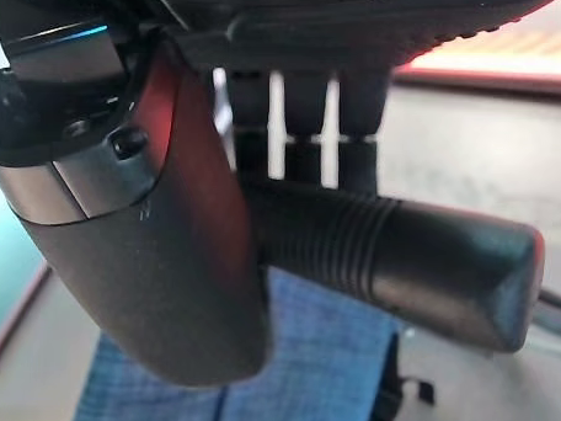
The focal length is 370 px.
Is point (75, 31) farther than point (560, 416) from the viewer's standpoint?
No

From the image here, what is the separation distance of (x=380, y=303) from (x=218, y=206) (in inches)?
1.81

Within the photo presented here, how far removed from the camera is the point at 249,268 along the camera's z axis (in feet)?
0.284

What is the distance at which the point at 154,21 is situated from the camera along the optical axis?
0.059 m

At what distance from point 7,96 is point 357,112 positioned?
96 millimetres

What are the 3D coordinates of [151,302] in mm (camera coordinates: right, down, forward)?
(-26, 19, 74)

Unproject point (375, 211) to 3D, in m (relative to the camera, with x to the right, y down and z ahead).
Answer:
(0.023, 0.000, 0.091)

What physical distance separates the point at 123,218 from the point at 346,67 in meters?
0.058

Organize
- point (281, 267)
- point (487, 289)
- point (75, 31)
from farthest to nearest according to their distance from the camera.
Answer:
point (281, 267)
point (487, 289)
point (75, 31)

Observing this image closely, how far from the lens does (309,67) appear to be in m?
0.084

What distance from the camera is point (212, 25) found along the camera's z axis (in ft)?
0.204

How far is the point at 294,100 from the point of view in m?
0.123

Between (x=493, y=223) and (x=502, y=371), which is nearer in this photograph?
(x=493, y=223)

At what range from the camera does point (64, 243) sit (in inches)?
2.51

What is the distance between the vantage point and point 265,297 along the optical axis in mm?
97

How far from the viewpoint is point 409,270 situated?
84mm

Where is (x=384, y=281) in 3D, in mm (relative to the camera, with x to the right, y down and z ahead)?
(23, 16, 87)

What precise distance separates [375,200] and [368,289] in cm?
2.2

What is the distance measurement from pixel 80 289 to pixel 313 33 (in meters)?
0.066

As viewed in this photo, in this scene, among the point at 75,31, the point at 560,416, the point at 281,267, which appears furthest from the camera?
the point at 560,416

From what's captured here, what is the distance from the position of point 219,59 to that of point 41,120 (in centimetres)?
3.8

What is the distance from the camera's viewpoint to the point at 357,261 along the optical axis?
8.9 centimetres

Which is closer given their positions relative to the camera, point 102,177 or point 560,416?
point 102,177
